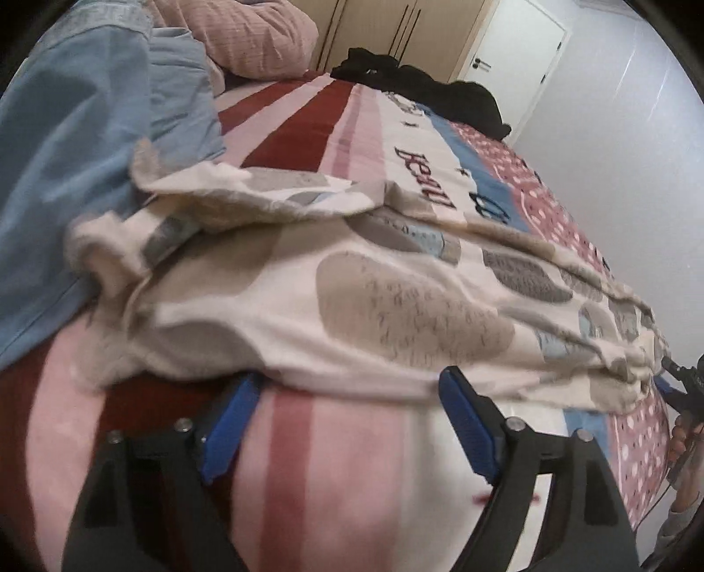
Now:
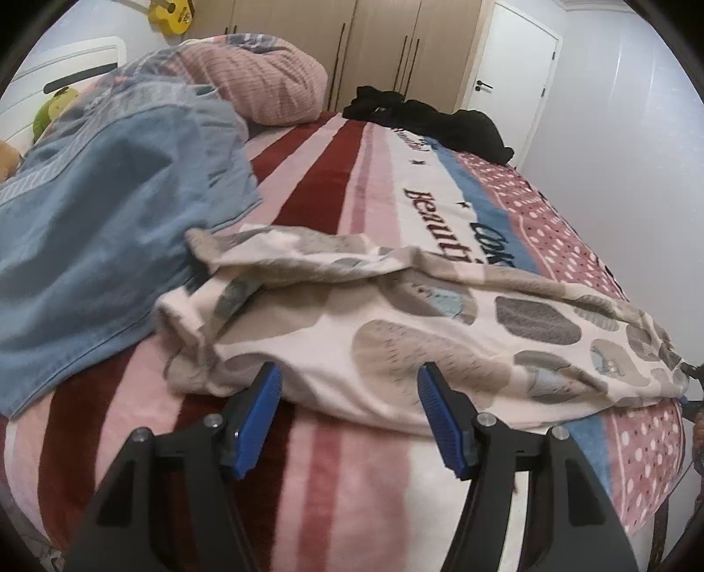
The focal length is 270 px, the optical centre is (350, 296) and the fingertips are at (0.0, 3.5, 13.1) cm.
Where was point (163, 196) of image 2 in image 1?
[83, 137]
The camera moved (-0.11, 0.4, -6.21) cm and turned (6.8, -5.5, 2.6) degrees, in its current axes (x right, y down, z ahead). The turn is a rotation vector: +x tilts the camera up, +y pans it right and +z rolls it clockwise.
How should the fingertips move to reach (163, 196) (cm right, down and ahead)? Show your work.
Match in image 1: (83, 137)
Lens distortion: too large to triangulate
Depth ≈ 14.7 cm
Right of the camera ≈ -13.2 cm
Down from the camera ≈ -7.0 cm
Offset = (right, down, depth) - fingertips = (-13.2, -7.0, 14.7) - (0.0, 3.5, 13.1) = (-13.2, -10.5, 1.6) cm
Would closing now pinch that exact spot? no
